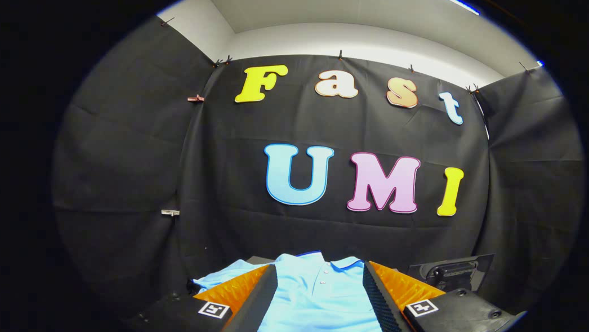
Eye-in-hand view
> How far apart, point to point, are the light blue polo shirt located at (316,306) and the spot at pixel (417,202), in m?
0.844 m
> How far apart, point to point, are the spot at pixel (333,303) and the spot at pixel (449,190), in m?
0.988 m
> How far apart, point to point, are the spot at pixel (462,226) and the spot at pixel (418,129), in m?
0.728 m
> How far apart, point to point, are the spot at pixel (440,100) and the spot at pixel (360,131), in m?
0.661 m
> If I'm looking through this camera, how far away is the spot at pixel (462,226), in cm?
69.4 cm
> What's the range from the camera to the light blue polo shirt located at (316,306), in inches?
6.7 in
